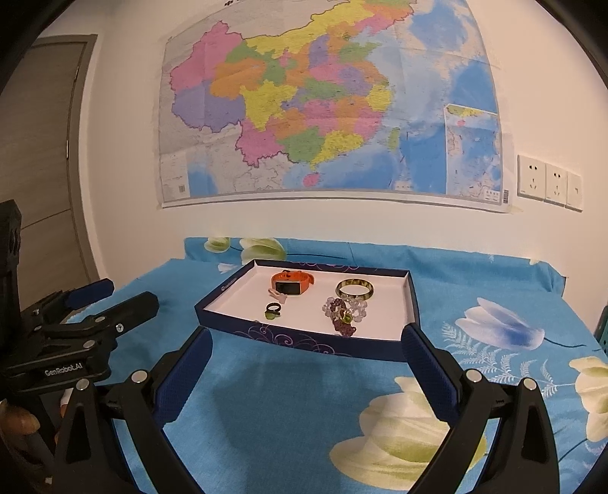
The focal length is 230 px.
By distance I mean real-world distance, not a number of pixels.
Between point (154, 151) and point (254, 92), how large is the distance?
397mm

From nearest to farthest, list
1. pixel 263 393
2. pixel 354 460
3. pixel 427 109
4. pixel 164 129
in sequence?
1. pixel 354 460
2. pixel 263 393
3. pixel 427 109
4. pixel 164 129

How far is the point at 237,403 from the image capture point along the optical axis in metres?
0.19

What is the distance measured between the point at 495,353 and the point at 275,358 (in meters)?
0.28

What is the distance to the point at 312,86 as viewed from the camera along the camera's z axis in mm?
377

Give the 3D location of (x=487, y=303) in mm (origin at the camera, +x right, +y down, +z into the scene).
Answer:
(302, 68, 297)

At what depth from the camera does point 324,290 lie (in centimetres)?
38.6

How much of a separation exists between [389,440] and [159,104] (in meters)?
0.91

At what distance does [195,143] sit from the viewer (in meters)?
0.52

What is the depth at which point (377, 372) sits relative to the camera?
0.22 m

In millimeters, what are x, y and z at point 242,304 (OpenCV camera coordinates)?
(-100, 66, 358)

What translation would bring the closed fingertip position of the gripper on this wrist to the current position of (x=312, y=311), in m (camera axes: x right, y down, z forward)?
(0.010, 0.034, 0.204)

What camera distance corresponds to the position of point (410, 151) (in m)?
0.38

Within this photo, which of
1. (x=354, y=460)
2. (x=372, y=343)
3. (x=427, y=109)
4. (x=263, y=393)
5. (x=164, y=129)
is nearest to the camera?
(x=354, y=460)

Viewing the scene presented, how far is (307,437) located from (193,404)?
11.7cm

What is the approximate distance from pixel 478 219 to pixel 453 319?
239 mm

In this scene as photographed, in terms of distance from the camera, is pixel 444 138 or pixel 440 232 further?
pixel 440 232

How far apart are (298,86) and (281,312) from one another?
44.4 centimetres

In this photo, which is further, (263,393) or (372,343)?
(372,343)

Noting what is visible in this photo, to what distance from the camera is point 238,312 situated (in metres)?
0.34

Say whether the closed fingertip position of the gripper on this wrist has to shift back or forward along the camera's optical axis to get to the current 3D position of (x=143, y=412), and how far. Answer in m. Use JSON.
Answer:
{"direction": "back", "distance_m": 0.085}

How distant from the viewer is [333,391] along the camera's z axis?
204 millimetres

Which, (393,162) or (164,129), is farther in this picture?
(164,129)

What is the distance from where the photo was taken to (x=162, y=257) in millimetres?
715

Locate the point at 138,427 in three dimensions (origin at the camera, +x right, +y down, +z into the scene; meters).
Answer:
(-0.045, 0.044, 0.038)

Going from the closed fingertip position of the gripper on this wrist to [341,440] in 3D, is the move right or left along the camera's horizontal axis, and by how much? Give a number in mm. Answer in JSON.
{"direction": "right", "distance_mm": 29}

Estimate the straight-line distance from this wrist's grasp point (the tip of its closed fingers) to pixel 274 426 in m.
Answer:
0.12
